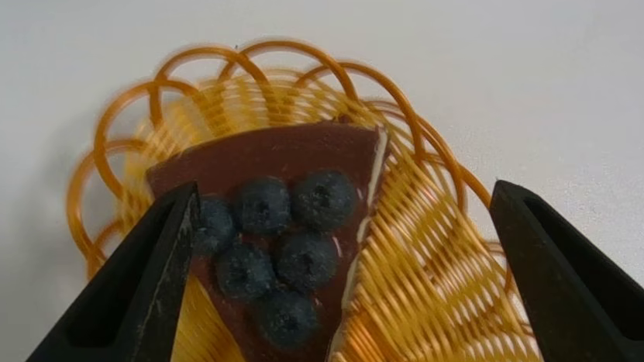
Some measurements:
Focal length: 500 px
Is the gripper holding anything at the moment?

No, there is nothing gripped between its two black fingers.

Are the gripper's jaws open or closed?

Open

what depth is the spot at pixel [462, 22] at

I'd say 24.5 centimetres.

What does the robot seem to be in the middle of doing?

Picking up or placing a toy-like cake slice at a woven basket

